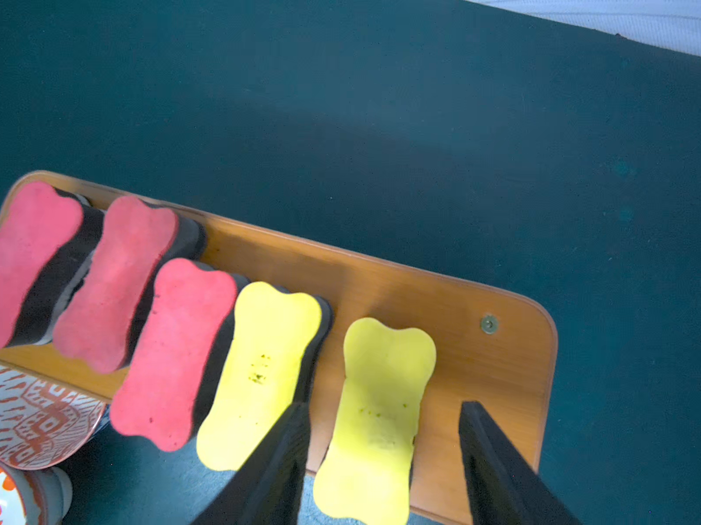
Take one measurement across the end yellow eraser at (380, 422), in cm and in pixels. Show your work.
True size ≈ 3.1 cm
Endpoints: (336, 415), (417, 429)
Size in the image = √((417 − 336)² + (429 − 415)²) = 82 px
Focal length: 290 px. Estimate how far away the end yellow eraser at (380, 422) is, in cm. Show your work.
Distance from the camera = focal length × true size ÷ size in the image = 290 × 3.1 ÷ 82 = 11.0 cm
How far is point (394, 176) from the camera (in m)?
0.308
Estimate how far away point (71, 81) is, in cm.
35.9
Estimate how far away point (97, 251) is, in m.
0.135
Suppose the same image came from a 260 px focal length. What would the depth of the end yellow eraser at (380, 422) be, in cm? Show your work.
Distance from the camera = focal length × true size ÷ size in the image = 260 × 3.1 ÷ 82 = 9.8 cm
